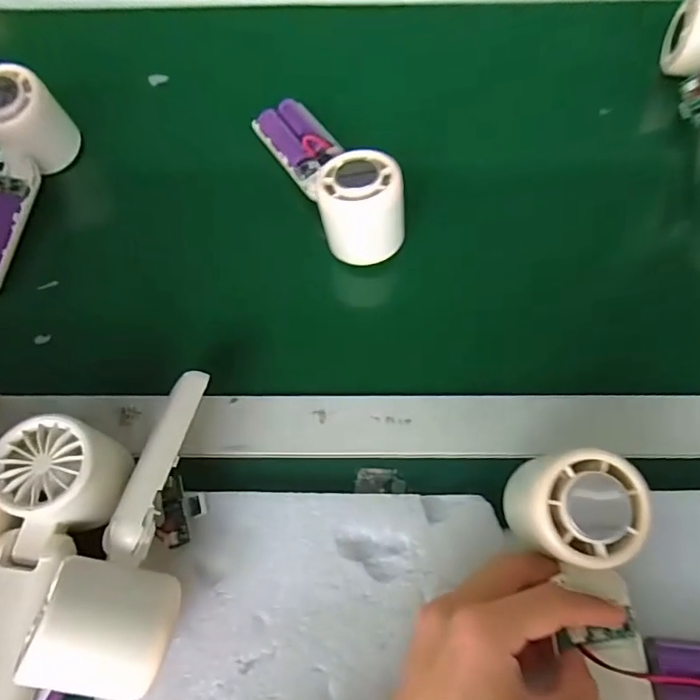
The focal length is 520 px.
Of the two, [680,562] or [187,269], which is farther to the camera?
[187,269]

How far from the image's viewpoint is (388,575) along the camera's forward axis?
0.902 ft

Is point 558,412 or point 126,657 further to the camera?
point 558,412

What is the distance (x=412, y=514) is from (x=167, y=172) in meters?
0.456

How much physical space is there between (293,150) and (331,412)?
207 mm

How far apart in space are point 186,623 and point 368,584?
0.100 meters

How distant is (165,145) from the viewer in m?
0.565

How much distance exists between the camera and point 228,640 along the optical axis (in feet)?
0.866

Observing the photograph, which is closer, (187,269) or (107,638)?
(107,638)

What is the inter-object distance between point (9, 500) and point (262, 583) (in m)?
0.135

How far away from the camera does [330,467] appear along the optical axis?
0.315 metres

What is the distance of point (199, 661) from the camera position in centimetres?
26.0

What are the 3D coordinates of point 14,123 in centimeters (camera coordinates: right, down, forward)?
(-23.9, -15.9, 39.8)

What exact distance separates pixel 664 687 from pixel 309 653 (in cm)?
17.5

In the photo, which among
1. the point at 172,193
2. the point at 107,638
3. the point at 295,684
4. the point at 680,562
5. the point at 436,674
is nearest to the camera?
the point at 436,674

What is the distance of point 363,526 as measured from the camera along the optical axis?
28.6 cm

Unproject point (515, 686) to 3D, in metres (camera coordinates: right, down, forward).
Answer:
(0.067, 0.135, 0.192)

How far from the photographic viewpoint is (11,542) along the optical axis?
0.267m

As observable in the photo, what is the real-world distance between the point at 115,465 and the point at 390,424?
0.528ft

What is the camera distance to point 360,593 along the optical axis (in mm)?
271

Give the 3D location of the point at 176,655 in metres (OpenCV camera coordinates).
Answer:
(-0.091, 0.163, 0.264)

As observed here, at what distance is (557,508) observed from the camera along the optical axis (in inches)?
9.09

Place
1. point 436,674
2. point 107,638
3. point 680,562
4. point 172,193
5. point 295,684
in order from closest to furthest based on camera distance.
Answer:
point 436,674 < point 107,638 < point 295,684 < point 680,562 < point 172,193
